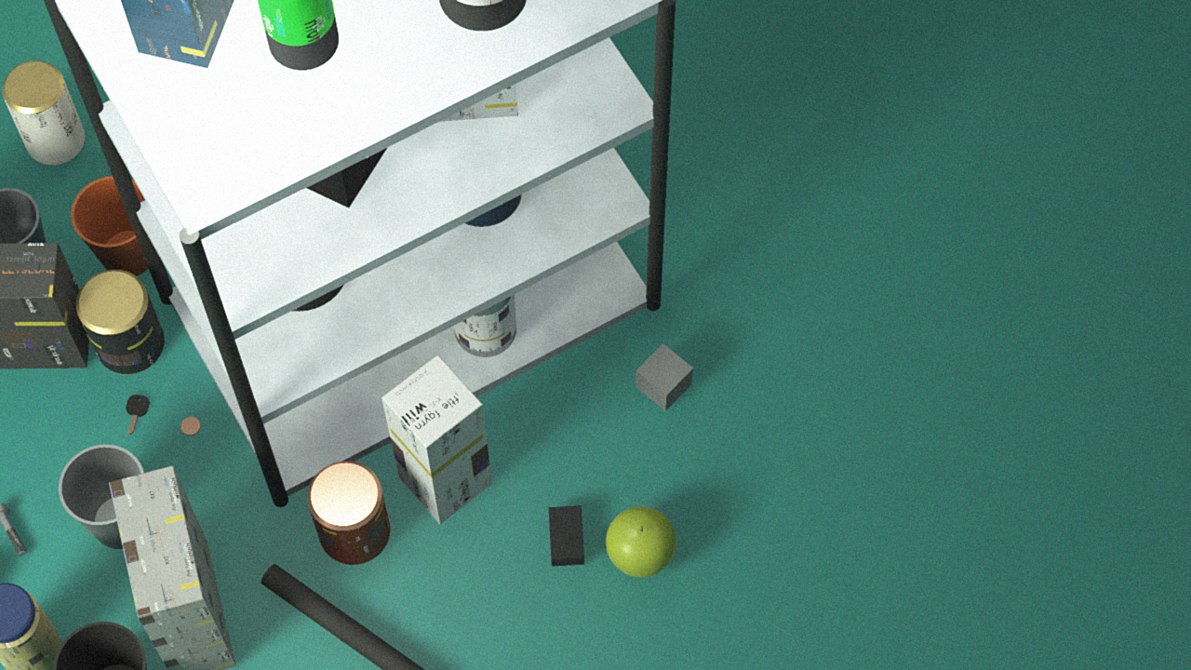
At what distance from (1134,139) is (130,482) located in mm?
1170

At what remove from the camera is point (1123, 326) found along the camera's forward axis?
2547 mm

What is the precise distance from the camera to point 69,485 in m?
2.38

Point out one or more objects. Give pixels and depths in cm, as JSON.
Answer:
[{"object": "bolt", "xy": [11, 530], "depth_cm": 243.9}, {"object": "coin", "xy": [190, 426], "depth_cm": 249.9}]

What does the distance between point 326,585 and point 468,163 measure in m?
0.51

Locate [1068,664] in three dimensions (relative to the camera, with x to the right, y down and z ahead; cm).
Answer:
(47.6, 33.2, 238.9)

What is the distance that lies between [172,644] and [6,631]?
0.517 ft

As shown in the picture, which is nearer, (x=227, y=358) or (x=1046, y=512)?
(x=227, y=358)

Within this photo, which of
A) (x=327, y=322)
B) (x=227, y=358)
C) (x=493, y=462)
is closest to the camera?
(x=227, y=358)

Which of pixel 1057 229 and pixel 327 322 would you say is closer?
pixel 327 322

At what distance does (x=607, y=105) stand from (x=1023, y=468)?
628 millimetres

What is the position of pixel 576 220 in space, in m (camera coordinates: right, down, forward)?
(-0.019, -0.114, 2.364)

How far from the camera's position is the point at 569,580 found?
7.967 feet

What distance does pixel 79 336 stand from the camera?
98.18 inches

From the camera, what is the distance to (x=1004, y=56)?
268.9 centimetres

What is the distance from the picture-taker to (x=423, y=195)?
215.5cm

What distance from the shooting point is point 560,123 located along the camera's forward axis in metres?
2.19

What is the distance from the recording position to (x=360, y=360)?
230.0 cm
